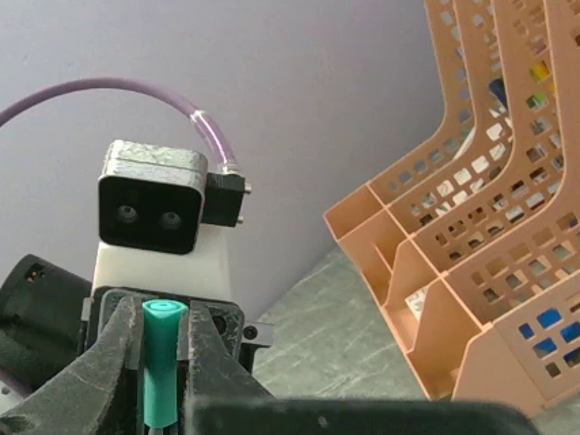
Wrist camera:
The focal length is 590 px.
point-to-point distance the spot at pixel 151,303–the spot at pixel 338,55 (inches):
28.9
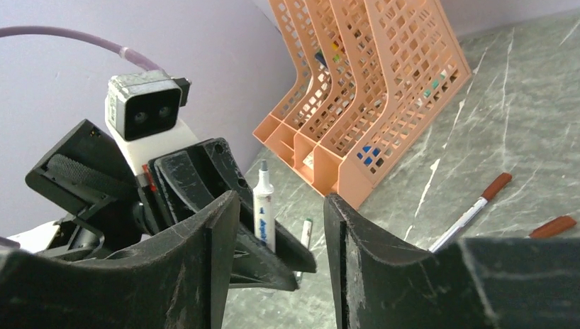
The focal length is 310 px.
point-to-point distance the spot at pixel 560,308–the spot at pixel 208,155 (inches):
8.8
